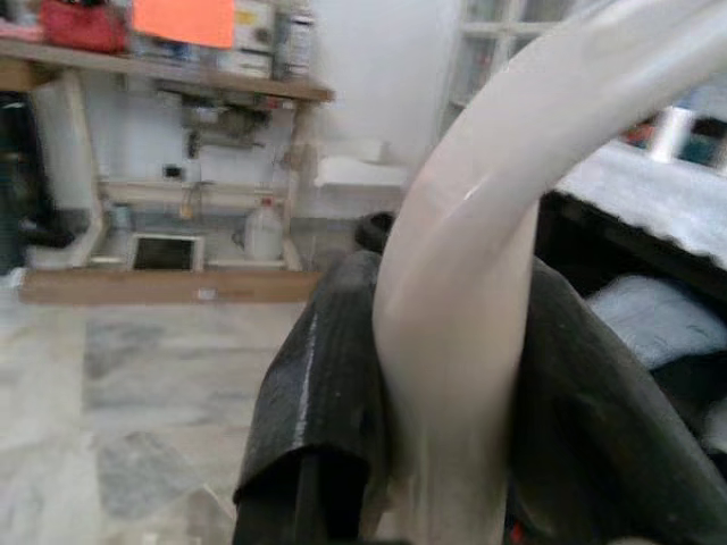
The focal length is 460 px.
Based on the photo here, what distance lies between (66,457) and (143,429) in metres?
0.152

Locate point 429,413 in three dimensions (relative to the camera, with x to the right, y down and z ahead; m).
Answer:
(0.009, 0.020, 0.063)

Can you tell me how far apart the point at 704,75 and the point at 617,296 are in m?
0.862

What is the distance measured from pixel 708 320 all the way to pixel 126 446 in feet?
3.869

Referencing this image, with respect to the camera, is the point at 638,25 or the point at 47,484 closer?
the point at 638,25

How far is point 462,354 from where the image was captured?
59 mm

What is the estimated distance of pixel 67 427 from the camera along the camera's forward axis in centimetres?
104.0

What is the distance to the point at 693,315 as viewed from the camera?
2.583 feet

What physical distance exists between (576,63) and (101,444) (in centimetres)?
119.9

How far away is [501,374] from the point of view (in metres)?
0.062

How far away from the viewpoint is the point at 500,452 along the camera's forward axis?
6.8 centimetres

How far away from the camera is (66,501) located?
894 millimetres

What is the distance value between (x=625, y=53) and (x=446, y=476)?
70mm

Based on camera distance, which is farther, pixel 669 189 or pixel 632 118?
pixel 669 189

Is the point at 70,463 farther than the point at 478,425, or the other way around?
the point at 70,463

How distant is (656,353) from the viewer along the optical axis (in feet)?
2.459

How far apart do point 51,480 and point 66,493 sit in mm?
48

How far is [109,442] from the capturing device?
102.1 centimetres

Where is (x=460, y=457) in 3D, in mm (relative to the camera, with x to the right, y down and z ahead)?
(14, 28, 66)

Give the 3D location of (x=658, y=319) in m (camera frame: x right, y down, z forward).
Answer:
(0.502, 0.092, 0.783)

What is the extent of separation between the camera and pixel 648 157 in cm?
83.8
